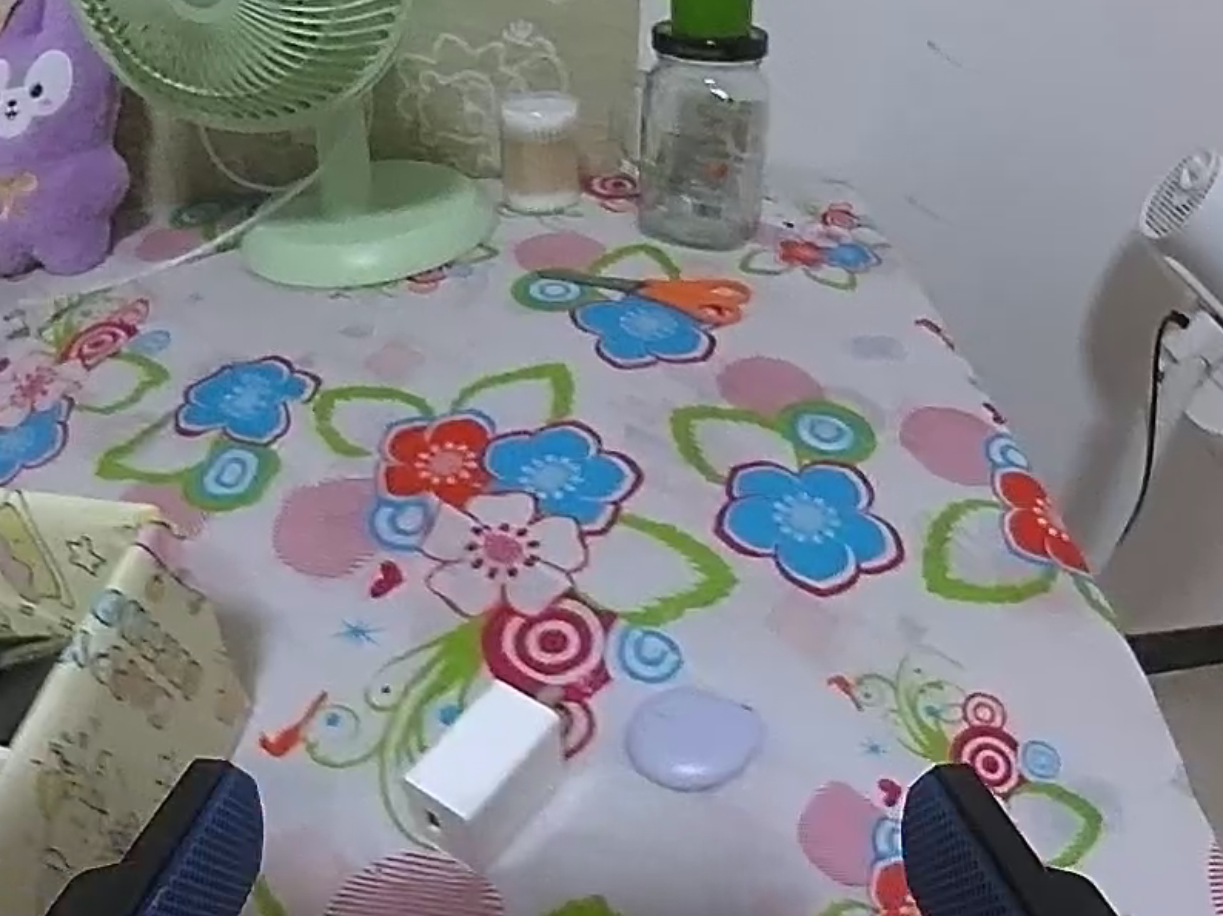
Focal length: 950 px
Prompt: When a scanner sweeps this picture from top to bottom, does it reach the white charger block at pixel (484,773) later than the green desk fan at pixel (265,8)?
Response: Yes.

Prompt: Once the picture is rotated 180 degrees, which would have the smaller top-origin y pixel value, the white charger block at pixel (484,773) or the green desk fan at pixel (265,8)?
Response: The white charger block.

Prompt: With pixel columns counted from the left edge, is the centre column minus the green desk fan at pixel (265,8)'s column positive or negative?
Response: Positive.

Prompt: If the wrist rolled 180 degrees so the camera is upside down, would the green-lidded jar at pixel (704,116) show up to the left or right of the white charger block at pixel (484,773)?
Response: Left.

